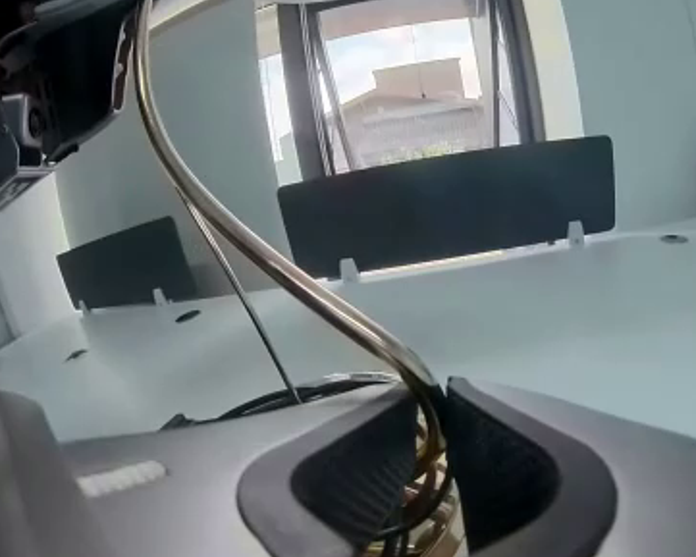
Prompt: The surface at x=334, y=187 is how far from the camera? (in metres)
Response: The surface at x=334, y=187 appears at a camera distance of 0.636 meters.

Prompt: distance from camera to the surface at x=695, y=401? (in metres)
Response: The photo places the surface at x=695, y=401 at a depth of 0.132 meters.

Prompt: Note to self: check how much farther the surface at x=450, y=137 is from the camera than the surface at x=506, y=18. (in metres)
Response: The offset in depth of the surface at x=450, y=137 relative to the surface at x=506, y=18 is 0.433 meters.

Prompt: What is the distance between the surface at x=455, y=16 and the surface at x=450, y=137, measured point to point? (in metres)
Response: The distance separating the surface at x=455, y=16 and the surface at x=450, y=137 is roughly 0.482 meters.

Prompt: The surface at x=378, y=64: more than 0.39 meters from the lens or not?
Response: Yes.

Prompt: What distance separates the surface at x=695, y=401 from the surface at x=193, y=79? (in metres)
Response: Going straight from the surface at x=695, y=401 to the surface at x=193, y=79 covers 1.305 meters.

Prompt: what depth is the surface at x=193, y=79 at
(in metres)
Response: The estimated depth of the surface at x=193, y=79 from the camera is 0.823 meters.

